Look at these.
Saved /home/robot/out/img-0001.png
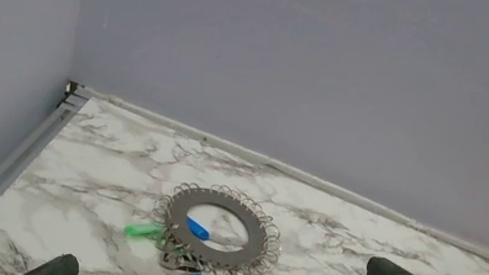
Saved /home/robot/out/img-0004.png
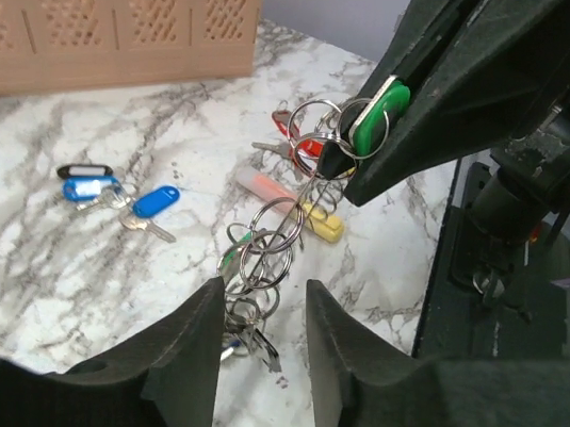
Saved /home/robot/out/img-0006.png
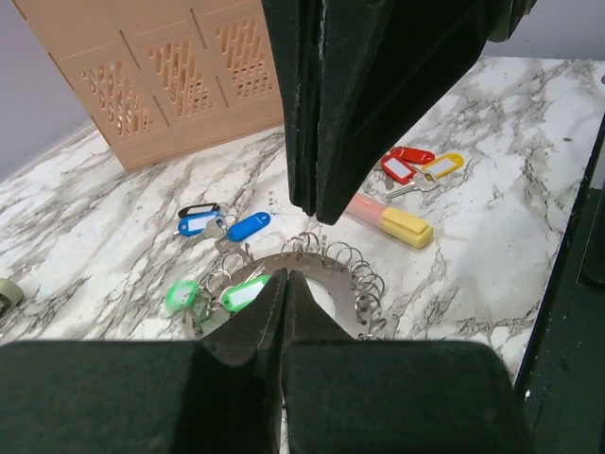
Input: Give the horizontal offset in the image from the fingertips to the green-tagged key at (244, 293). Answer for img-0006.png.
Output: Left: 0.046 metres.
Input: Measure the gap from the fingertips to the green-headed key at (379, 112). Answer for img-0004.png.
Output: 0.071 metres.
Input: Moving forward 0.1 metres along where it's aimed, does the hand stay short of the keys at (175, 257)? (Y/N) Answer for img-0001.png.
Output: Y.
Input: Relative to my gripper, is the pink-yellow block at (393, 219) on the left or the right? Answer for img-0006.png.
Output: Right.
